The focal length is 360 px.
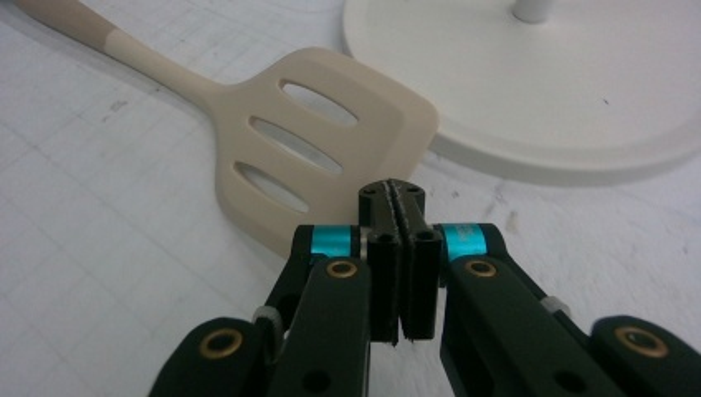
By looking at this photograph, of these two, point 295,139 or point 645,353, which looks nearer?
point 645,353

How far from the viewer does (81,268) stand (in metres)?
0.141

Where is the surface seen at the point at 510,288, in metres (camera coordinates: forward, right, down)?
(0.065, 0.029, 0.016)

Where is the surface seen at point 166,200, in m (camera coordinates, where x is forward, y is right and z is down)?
(0.155, -0.080, 0.001)

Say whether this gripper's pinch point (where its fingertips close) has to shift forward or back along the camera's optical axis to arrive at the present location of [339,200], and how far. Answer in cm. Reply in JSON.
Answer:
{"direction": "forward", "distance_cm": 2.6}

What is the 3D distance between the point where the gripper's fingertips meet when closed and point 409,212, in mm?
24

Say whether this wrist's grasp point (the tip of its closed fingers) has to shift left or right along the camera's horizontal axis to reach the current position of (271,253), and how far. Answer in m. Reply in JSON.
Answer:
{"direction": "left", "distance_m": 0.039}

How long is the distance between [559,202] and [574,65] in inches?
2.96

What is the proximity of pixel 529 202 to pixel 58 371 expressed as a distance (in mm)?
186

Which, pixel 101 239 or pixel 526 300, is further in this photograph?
pixel 101 239

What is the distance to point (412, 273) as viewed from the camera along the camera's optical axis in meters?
0.078

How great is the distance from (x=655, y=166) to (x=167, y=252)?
201 mm

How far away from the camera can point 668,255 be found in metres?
0.136

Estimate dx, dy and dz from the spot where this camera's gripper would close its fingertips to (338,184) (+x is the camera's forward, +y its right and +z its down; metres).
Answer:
(0.029, -0.014, -0.012)

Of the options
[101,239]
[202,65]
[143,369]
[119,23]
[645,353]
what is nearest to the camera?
[645,353]

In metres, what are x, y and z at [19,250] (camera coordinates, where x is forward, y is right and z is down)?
(0.145, -0.135, 0.021)

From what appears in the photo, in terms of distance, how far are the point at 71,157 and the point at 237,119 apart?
8.1 cm

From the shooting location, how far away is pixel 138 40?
0.213 metres

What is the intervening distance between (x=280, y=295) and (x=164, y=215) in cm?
10.2

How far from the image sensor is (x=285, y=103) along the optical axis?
0.533 feet

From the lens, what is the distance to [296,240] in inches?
3.39

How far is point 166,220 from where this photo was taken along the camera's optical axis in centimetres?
15.0

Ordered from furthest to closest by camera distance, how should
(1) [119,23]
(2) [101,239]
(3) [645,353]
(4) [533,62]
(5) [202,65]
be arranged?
(1) [119,23]
(5) [202,65]
(4) [533,62]
(2) [101,239]
(3) [645,353]

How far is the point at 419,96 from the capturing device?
145 millimetres

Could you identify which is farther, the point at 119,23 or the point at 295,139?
the point at 119,23

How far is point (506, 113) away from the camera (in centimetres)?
16.0

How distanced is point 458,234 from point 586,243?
8.8cm
